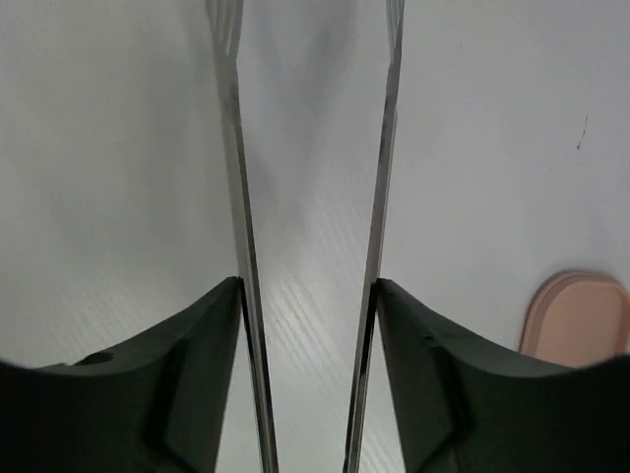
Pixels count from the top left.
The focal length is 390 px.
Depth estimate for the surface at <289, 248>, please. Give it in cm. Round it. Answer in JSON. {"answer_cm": 22}
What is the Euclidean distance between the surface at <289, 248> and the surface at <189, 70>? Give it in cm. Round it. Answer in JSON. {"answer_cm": 10}
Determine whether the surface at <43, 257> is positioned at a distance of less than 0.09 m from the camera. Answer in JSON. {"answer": false}
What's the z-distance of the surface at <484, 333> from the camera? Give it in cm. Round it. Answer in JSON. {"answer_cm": 27}
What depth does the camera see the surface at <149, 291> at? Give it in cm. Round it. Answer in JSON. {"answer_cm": 20}
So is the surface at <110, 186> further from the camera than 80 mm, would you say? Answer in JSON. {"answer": true}
